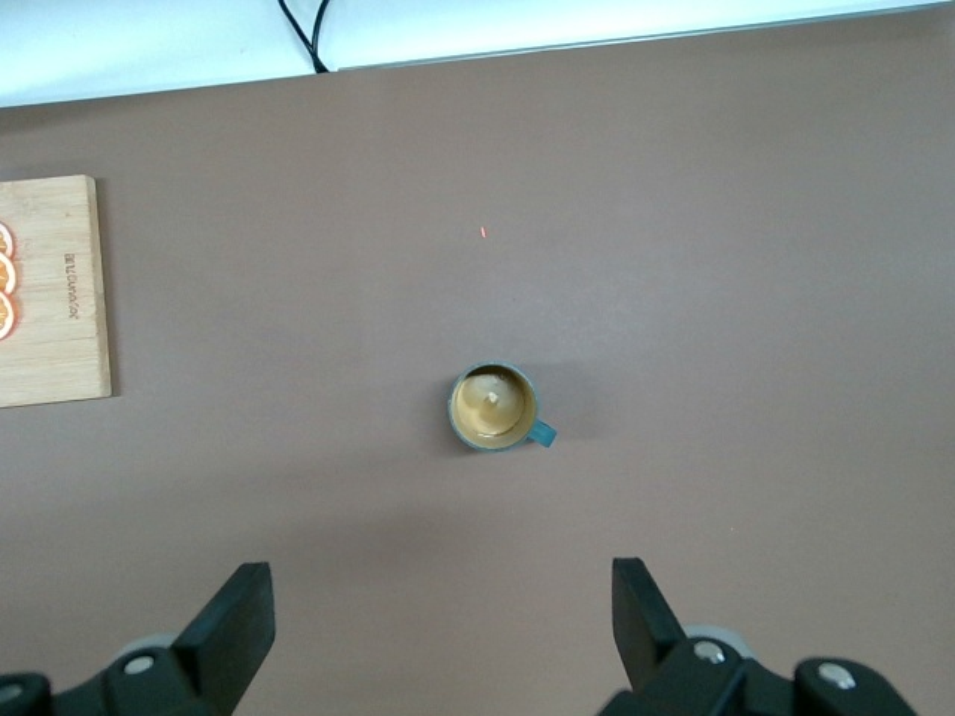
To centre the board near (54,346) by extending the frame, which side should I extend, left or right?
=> left
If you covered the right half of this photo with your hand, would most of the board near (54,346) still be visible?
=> yes
